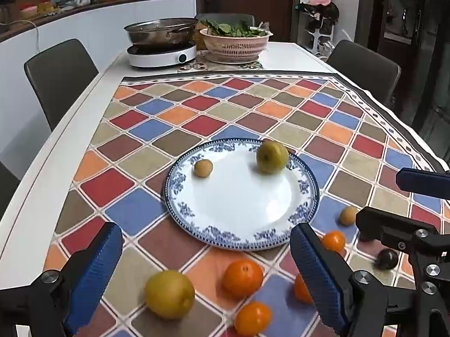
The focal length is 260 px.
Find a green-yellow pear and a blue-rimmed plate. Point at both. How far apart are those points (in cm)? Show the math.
Green-yellow pear: at (272, 158), depth ≈ 35.9 cm
Blue-rimmed plate: at (238, 204), depth ≈ 33.5 cm
Offset across the image ≈ 8.2 cm
Depth offset = 35.9 - 33.5 = 2.4 cm
Total distance = √(offset across the image² + depth offset²) = √(8.2² + 2.4²) = 8.5 cm
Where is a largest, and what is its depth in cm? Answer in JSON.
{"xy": [242, 277], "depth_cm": 22.4}
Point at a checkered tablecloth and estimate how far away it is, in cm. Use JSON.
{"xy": [251, 109], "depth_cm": 55.6}
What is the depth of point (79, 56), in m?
0.878
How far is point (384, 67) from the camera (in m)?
0.659
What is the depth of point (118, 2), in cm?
159.5
